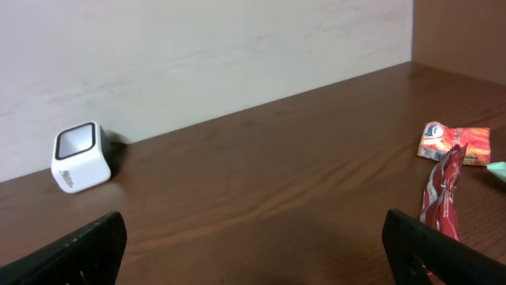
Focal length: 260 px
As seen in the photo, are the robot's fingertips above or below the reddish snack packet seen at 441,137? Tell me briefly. In the photo, the robot's fingertips are below the reddish snack packet seen at 441,137.
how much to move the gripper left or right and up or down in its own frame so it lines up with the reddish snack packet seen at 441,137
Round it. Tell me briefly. Shift 24 centimetres to the right and 6 centimetres down.
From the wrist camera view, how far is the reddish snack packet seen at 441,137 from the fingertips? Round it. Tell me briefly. Something like 33 centimetres.
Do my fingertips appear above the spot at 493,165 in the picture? No.
